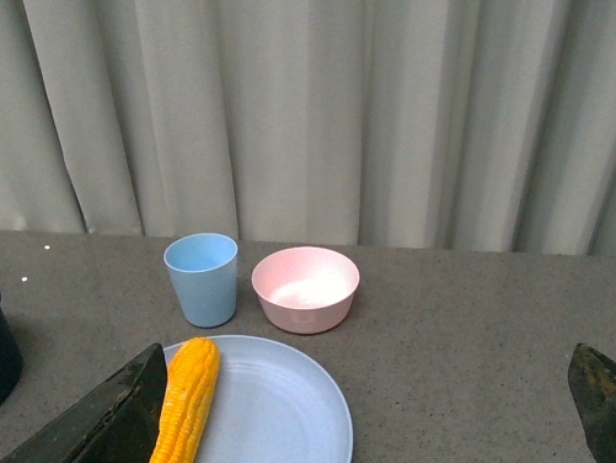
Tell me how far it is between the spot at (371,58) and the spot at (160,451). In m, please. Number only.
0.484
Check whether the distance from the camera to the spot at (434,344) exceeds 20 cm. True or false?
True
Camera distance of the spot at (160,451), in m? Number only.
0.347
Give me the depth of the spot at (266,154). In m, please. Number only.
0.651
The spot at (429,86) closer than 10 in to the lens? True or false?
False
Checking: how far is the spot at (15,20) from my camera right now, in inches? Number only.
23.1
